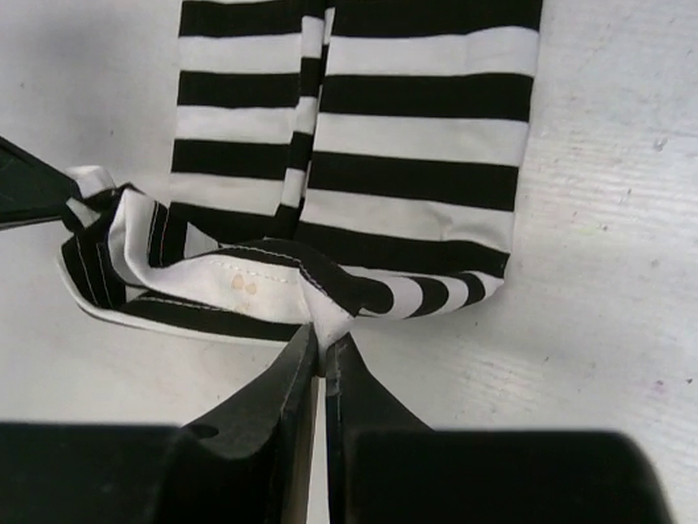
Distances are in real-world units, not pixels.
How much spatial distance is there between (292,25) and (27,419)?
34.2 centimetres

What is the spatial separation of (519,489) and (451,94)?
0.770ft

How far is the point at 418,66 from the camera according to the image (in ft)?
0.821

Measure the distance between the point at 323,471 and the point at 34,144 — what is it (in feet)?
1.326

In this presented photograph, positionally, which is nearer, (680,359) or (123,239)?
(123,239)

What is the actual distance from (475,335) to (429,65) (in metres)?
0.130

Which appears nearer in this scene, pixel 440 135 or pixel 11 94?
pixel 440 135

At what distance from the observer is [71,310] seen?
1.170 feet

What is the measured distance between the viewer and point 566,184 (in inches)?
8.87

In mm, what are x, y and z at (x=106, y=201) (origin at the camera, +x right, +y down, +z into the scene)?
(-107, -27, 227)

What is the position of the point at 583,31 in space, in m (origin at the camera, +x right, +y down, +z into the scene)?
(0.099, -0.097, 0.221)

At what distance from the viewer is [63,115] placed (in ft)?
1.153

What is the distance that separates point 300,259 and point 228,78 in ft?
0.645

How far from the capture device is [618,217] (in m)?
0.218

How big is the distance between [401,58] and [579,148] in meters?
0.094

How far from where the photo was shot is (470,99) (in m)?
0.240

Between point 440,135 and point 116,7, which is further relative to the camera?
point 116,7

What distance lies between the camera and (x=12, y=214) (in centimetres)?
20.7

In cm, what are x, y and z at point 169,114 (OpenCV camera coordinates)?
(-10.8, -8.9, 31.4)

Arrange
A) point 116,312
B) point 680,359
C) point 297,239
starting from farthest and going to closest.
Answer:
point 297,239 → point 680,359 → point 116,312

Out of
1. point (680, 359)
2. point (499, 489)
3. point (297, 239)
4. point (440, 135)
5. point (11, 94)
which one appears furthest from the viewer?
point (11, 94)

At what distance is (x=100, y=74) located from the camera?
0.336 meters

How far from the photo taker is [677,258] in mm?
209
